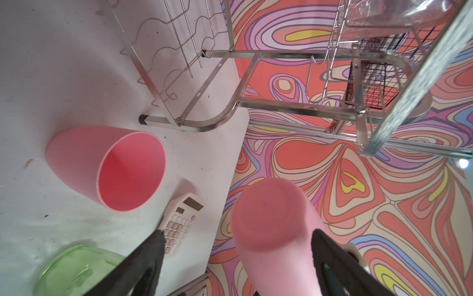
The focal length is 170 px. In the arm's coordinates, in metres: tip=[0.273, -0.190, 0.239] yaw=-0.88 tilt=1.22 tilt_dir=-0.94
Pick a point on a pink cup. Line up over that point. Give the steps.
Pink cup: pixel (96, 153)
Going straight down, the gripper lands at: (15, 158)
Offset right in the picture ≈ 0.020 m
Offset up in the picture ≈ 0.013 m
Picture right, in the arm's axes = (cos(yaw), sin(yaw)) = (cos(-0.88), sin(-0.88)) = (0.637, -0.771)
Picture up, in the arm's axes = (-sin(yaw), cos(yaw)) = (0.771, 0.637)
Move = offset right × picture right + offset up × picture up = 0.020 × (0.637, -0.771) + 0.013 × (0.771, 0.637) = (0.023, -0.007) m
Target = tip + move = (0.273, -0.190) + (0.023, -0.007) = (0.296, -0.197) m
Length of the move = √(0.023² + (-0.007)²) = 0.024 m
Lined up before moving (within 0.02 m)? 0.024 ≥ 0.02, so no
